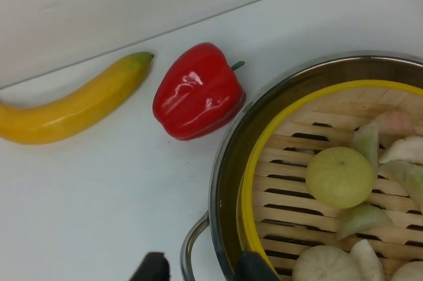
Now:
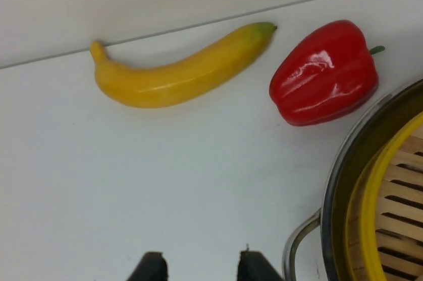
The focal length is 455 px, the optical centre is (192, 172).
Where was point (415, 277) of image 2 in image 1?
[297, 256]
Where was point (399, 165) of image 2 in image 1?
[273, 161]
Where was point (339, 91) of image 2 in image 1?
[211, 105]
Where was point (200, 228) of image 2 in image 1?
[109, 249]
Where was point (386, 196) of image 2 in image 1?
[266, 190]
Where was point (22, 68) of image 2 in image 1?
out of view
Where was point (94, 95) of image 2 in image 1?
out of view
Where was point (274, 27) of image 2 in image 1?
[151, 55]
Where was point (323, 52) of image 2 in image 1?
[192, 73]
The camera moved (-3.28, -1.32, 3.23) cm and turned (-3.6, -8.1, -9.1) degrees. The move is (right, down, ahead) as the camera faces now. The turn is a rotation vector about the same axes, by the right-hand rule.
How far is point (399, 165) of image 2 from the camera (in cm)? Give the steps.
Same point in image 1: (273, 161)
Lens distortion: small
With the camera's turn undone = (273, 161) rotated by (3.6, 8.1, 9.1) degrees = (345, 150)
Disparity in x = 345 - 399 = -54 px
Pixels from centre = 345 - 192 = 153 px
Depth = (focal length * move right - pixels from centre * move ahead) / disparity = (455 * (-3.28) - 153 * 3.23) / (-54) = (-1492.4 - 494.19) / (-54) = -1986.59 / (-54) = 36.8 cm
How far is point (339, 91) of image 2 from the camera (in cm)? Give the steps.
Same point in image 1: (211, 105)
Lens distortion: small
With the camera's turn undone = (211, 105) rotated by (3.6, 8.1, 9.1) degrees = (290, 83)
Disparity in x = 290 - 339 = -49 px
Pixels from centre = 290 - 192 = 98 px
Depth = (focal length * move right - pixels from centre * move ahead) / disparity = (455 * (-3.28) - 98 * 3.23) / (-49) = (-1492.4 - 316.54) / (-49) = -1808.94 / (-49) = 36.9 cm
